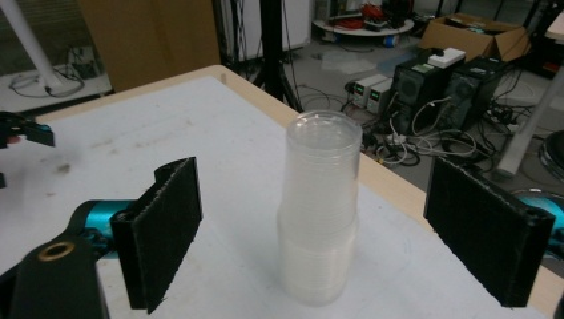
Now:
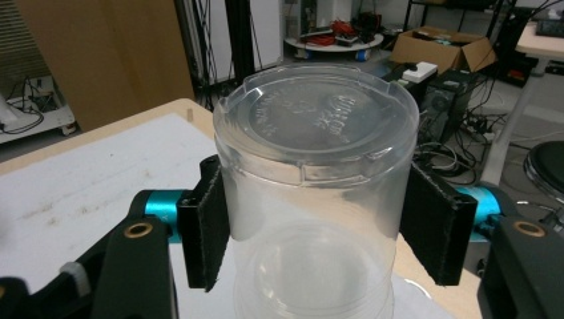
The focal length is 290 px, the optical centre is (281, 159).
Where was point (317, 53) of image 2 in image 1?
[344, 37]
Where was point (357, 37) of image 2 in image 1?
[386, 22]
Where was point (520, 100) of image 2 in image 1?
[548, 92]
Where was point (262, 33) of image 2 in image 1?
[291, 13]
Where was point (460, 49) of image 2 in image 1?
[493, 38]
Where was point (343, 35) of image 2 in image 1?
[373, 19]
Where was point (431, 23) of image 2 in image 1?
[466, 10]
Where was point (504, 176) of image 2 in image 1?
[523, 166]
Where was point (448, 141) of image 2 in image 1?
[470, 129]
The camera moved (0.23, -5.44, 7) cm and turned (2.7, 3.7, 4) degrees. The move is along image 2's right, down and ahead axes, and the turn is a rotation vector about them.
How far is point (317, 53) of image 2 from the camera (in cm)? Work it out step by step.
Same point in image 1: (344, 37)
Lens distortion: small
With the camera's turn undone = (344, 37) rotated by (-2.7, -3.7, -4) degrees = (316, 51)
Parallax in y = 51 - 53 = -2 px, too small to triangulate
Depth ≈ 279.2 cm
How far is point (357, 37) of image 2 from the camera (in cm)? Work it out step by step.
Same point in image 1: (386, 22)
Lens distortion: small
With the camera's turn undone = (386, 22) rotated by (-2.7, -3.7, -4) degrees = (354, 35)
Parallax in x = 354 - 357 = -3 px, too small to triangulate
Depth ≈ 264.3 cm
